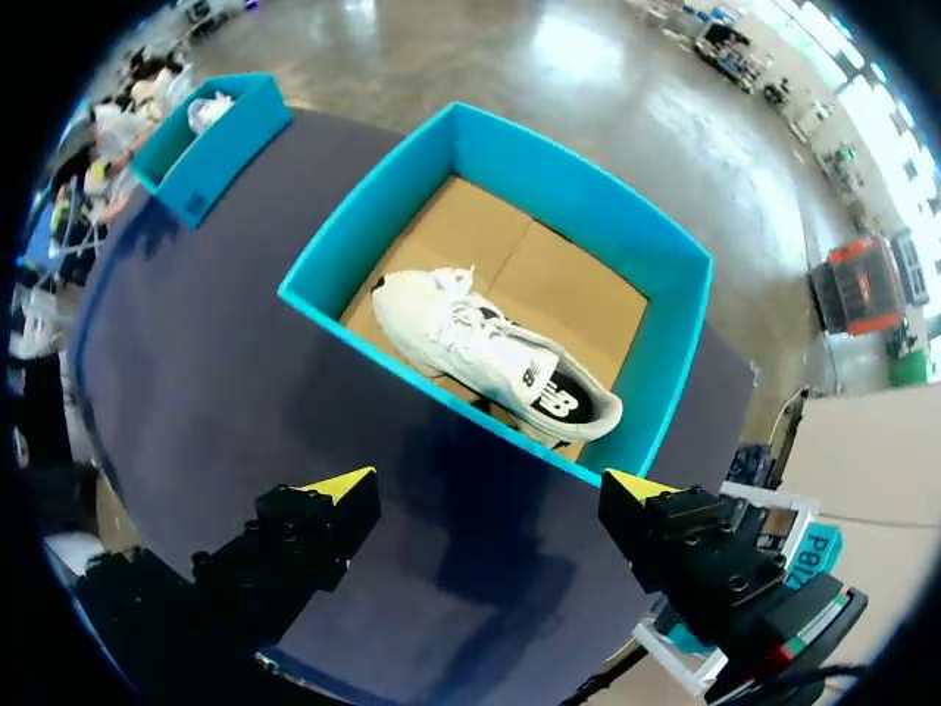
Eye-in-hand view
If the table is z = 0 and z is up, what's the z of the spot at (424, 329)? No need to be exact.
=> ~0.08 metres.
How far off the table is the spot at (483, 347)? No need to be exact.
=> ~0.11 metres.
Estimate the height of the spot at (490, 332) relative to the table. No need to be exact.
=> ~0.10 metres.
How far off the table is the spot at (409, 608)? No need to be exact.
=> ~0.00 metres.
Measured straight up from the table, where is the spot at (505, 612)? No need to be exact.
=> ~0.00 metres.
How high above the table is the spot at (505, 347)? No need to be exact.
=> ~0.10 metres.
